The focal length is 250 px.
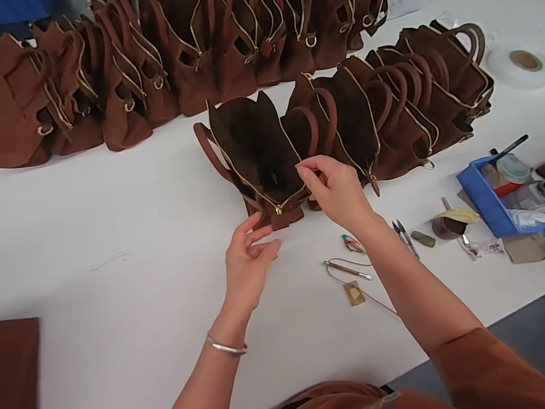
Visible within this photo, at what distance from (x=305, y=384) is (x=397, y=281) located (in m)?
0.300

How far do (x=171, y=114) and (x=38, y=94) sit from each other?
0.276 metres

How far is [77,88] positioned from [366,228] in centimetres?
62.6

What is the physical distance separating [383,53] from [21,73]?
2.767 feet

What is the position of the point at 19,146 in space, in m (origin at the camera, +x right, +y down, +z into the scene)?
(-0.550, -0.125, 0.549)

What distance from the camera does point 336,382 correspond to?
46.7 centimetres

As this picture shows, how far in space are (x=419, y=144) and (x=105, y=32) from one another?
2.319ft

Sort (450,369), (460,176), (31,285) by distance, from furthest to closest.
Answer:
(460,176), (31,285), (450,369)

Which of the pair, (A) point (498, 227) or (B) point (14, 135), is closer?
(B) point (14, 135)

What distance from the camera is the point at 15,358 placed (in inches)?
16.55

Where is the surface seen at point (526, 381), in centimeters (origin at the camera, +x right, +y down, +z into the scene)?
(23.2, 16.2, 23.2)

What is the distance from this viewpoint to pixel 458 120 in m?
0.533

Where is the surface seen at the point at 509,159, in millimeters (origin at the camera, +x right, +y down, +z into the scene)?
(603, -115, 645)

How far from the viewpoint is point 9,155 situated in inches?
21.71

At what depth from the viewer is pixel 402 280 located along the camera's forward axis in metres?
0.335

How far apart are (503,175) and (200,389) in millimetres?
775

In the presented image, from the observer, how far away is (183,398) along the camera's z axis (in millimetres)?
308

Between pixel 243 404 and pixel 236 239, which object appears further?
pixel 243 404

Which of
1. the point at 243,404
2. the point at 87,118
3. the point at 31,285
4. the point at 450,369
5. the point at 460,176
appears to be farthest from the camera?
the point at 460,176

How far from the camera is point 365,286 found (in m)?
0.544

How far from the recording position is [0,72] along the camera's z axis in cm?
57.4

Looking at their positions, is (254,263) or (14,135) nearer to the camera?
(254,263)

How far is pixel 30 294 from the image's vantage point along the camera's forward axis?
1.691 feet
